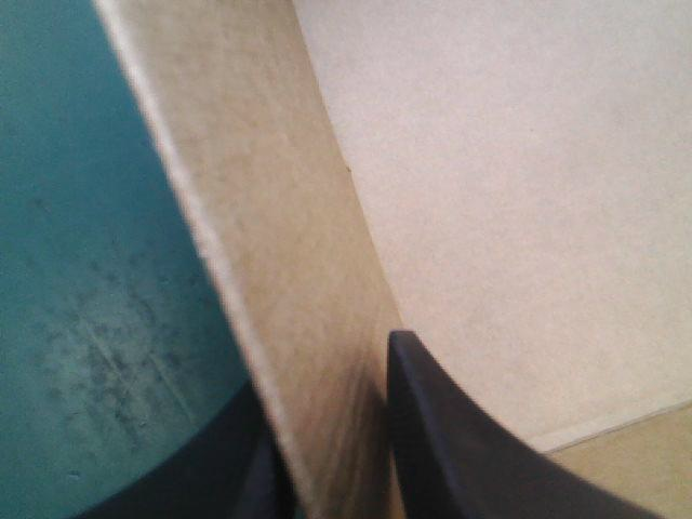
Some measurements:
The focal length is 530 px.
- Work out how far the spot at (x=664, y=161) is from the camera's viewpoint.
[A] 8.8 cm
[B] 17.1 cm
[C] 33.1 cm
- [B] 17.1 cm
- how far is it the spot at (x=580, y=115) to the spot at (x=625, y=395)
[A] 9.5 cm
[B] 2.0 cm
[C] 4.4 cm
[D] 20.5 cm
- [A] 9.5 cm
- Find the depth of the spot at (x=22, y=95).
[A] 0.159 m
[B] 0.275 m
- [A] 0.159 m
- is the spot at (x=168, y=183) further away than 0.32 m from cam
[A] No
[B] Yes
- [A] No
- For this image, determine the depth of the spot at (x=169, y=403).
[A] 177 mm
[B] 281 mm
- [A] 177 mm
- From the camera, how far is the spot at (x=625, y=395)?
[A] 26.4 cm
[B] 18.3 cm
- [B] 18.3 cm
